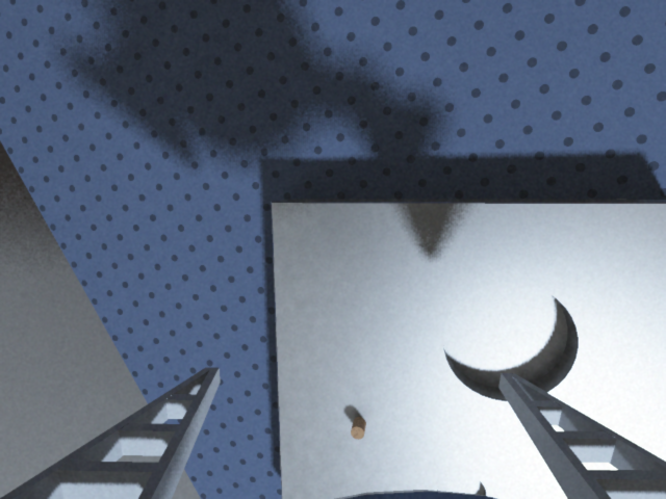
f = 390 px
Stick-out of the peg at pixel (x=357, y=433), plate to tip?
about 0.7 centimeters
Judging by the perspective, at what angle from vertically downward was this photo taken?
about 15°
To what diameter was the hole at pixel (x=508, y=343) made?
about 4.7 centimeters
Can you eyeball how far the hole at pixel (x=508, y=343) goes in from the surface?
about 1.0 centimeters
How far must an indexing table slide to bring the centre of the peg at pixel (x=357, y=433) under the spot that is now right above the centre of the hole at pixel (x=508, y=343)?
about 6.8 centimeters
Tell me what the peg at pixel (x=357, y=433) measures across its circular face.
about 0.6 centimeters
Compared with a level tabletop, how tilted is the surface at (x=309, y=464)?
about 0°
